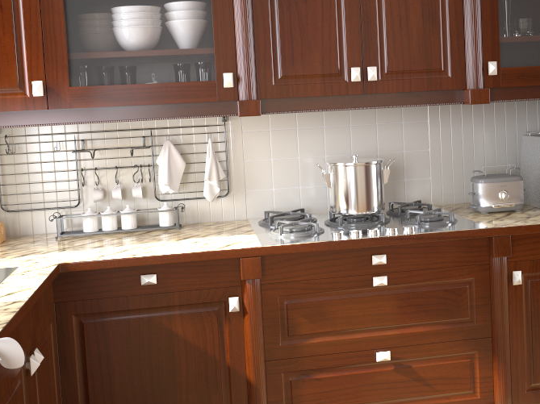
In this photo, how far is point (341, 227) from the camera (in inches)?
106

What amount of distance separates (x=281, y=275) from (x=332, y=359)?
14.0 inches

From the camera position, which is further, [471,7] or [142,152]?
[142,152]

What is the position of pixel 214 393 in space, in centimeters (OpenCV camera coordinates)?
(-19, 66, 252)

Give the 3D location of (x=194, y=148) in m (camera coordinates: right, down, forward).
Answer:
(-0.31, -0.22, 2.98)

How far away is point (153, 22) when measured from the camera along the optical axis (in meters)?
2.45

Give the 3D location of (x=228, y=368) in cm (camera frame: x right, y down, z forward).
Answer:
(-14, 57, 252)

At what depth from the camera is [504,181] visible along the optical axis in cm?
278

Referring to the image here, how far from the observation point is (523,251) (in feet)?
8.46

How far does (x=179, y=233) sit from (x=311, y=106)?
71cm

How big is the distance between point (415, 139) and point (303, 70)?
0.78 meters

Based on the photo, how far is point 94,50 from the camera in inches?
96.2

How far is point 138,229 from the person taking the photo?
2.85 m

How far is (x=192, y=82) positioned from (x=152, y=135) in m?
0.51

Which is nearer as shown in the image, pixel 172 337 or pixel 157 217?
pixel 172 337

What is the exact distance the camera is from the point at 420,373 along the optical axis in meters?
2.59

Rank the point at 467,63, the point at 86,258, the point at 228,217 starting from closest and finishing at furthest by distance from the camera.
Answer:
the point at 86,258
the point at 467,63
the point at 228,217

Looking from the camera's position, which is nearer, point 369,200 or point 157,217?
point 369,200

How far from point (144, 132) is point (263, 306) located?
93cm

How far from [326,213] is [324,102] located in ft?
2.15

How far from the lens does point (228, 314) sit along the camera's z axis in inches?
97.9

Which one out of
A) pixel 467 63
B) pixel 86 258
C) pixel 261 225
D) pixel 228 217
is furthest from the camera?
pixel 228 217

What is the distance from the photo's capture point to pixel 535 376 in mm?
2645
